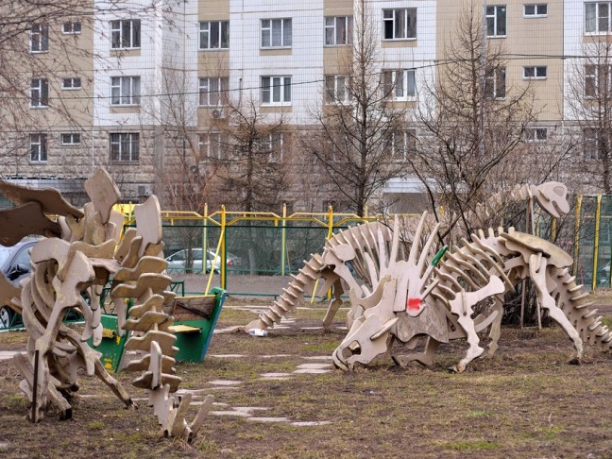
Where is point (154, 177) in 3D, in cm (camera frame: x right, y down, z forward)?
(-614, -212, 4111)

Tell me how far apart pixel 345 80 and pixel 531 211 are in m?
20.9

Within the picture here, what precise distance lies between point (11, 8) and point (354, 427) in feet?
14.5

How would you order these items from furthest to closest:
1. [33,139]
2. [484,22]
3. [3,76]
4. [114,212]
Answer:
[484,22]
[33,139]
[114,212]
[3,76]

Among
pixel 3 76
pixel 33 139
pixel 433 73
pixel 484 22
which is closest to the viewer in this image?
pixel 3 76

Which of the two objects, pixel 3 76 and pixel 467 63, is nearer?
pixel 3 76

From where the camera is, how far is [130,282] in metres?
7.85

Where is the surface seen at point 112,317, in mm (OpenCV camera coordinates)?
(-2369, 1083, 12460)

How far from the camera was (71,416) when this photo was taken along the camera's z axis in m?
8.89

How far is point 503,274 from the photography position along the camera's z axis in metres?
12.9

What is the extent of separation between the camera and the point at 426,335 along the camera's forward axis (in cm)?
1248

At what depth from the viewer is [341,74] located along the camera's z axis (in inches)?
1469

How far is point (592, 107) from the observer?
118ft

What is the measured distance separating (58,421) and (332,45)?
34.2 meters

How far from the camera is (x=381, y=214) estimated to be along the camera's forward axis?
19504 millimetres

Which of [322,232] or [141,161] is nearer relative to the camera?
[322,232]

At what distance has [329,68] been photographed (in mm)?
41575

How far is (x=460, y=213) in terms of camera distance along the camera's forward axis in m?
15.7

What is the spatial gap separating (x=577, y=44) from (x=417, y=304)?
2937 cm

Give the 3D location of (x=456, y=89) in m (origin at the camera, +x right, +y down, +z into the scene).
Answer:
(4.41, -4.11, 29.64)

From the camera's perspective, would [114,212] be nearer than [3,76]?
No

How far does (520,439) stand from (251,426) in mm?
2336

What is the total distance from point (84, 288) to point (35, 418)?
4.09 feet
